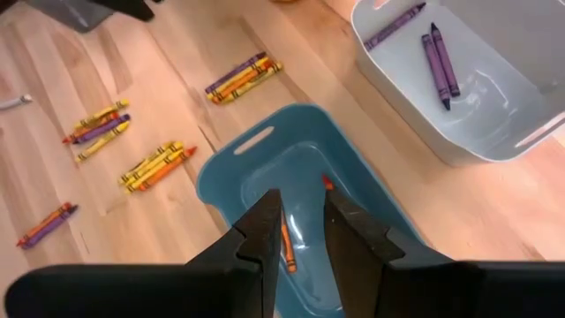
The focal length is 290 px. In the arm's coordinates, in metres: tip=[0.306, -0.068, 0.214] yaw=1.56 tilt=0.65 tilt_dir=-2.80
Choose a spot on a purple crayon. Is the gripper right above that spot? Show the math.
Purple crayon: at (440, 79)
Where the gripper would land: (340, 220)
Gap right in the image ≈ 0.114 m
Gap up in the image ≈ 0.150 m
Image right, in the arm's axes = (cos(yaw), sin(yaw)) = (cos(1.56), sin(1.56)) = (0.011, 1.000)
Image up, in the arm's axes = (-sin(yaw), cos(yaw)) = (-1.000, 0.011)
Move = gap right × image right + gap up × image up = 0.114 × (0.011, 1.000) + 0.150 × (-1.000, 0.011) = (-0.149, 0.116) m
Goal = tip + move = (0.306, -0.068) + (-0.149, 0.116) = (0.157, 0.048) m
Length of the move = √((-0.149)² + 0.116²) = 0.189 m
Lined up (within 0.02 m)? 0.189 ≥ 0.02, so no
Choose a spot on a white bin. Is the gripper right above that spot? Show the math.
White bin: at (503, 34)
Where the gripper would land: (340, 220)
Gap right in the image ≈ 0.175 m
Gap up in the image ≈ 0.186 m
Image right, in the arm's axes = (cos(yaw), sin(yaw)) = (cos(1.56), sin(1.56)) = (0.011, 1.000)
Image up, in the arm's axes = (-sin(yaw), cos(yaw)) = (-1.000, 0.011)
Move = gap right × image right + gap up × image up = 0.175 × (0.011, 1.000) + 0.186 × (-1.000, 0.011) = (-0.184, 0.177) m
Goal = tip + move = (0.306, -0.068) + (-0.184, 0.177) = (0.122, 0.109) m
Length of the move = √((-0.184)² + 0.177²) = 0.255 m
Lined up (within 0.02 m)? 0.255 ≥ 0.02, so no
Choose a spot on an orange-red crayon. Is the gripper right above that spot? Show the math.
Orange-red crayon: at (65, 207)
Where the gripper would land: (340, 220)
Gap right in the image ≈ -0.360 m
Gap up in the image ≈ 0.016 m
Image right, in the arm's axes = (cos(yaw), sin(yaw)) = (cos(1.56), sin(1.56)) = (0.011, 1.000)
Image up, in the arm's axes = (-sin(yaw), cos(yaw)) = (-1.000, 0.011)
Move = gap right × image right + gap up × image up = -0.360 × (0.011, 1.000) + 0.016 × (-1.000, 0.011) = (-0.020, -0.360) m
Goal = tip + move = (0.306, -0.068) + (-0.020, -0.360) = (0.286, -0.428) m
Length of the move = √((-0.020)² + (-0.360)²) = 0.361 m
Lined up (within 0.02 m)? 0.361 ≥ 0.02, so no
